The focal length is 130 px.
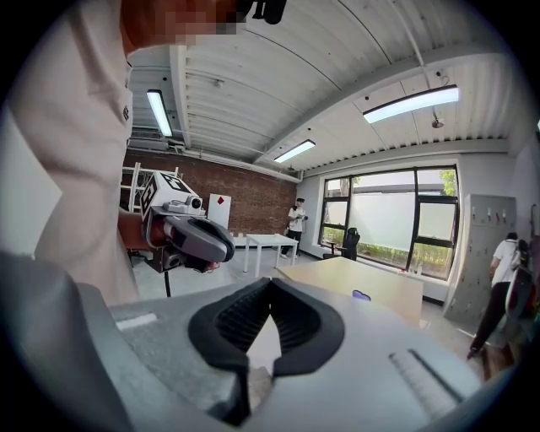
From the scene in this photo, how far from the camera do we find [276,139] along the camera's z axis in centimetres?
260.8

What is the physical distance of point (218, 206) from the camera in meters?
3.04

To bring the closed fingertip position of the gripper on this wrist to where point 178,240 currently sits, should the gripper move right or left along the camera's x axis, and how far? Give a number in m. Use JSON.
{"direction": "left", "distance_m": 0.110}

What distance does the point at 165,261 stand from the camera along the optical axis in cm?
16.1

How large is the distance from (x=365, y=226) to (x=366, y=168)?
1.52m

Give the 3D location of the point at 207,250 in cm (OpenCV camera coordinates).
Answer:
(-7.3, 4.0, 13.7)

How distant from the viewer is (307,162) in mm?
3774

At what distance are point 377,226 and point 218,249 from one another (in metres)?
3.79

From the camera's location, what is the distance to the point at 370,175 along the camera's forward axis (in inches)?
111.83

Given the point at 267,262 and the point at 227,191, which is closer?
the point at 267,262

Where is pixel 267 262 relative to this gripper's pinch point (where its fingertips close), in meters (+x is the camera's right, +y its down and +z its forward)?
(-0.069, 1.159, 3.032)

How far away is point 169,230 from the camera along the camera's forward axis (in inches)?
5.79

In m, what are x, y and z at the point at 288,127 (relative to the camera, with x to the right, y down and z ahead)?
(0.370, -1.712, 2.180)

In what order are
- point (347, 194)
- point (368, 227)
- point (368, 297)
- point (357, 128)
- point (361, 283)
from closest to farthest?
point (368, 297) → point (361, 283) → point (357, 128) → point (368, 227) → point (347, 194)

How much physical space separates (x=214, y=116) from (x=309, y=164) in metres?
3.01

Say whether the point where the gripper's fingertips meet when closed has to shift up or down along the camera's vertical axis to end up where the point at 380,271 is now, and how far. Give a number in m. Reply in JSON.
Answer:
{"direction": "down", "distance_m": 0.531}

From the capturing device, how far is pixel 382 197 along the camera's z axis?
8.527 ft

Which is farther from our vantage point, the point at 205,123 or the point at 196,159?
the point at 196,159

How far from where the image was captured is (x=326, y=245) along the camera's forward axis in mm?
3981

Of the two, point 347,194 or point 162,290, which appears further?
point 347,194

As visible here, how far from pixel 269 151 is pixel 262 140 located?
325mm

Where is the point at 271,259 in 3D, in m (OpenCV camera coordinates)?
(0.035, 1.215, 3.405)

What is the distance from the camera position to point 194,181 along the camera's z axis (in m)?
3.28

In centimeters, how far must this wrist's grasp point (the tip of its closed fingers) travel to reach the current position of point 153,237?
16.6

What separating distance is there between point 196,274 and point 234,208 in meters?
2.31

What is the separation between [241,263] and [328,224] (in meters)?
2.95

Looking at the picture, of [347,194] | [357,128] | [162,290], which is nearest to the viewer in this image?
[162,290]
